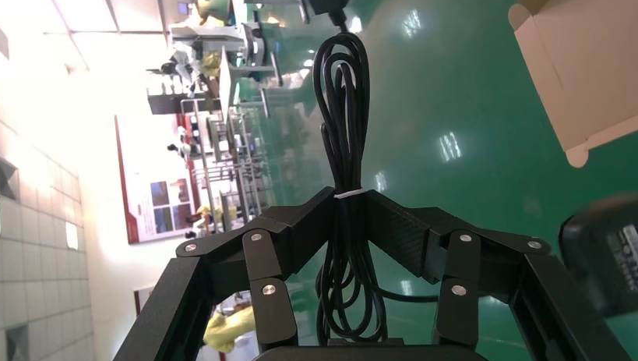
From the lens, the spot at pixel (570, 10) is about 51 cm away.
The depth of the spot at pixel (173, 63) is 436 cm.
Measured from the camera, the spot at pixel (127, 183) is 687 cm away.
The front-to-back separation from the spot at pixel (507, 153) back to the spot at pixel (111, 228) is 614 cm.
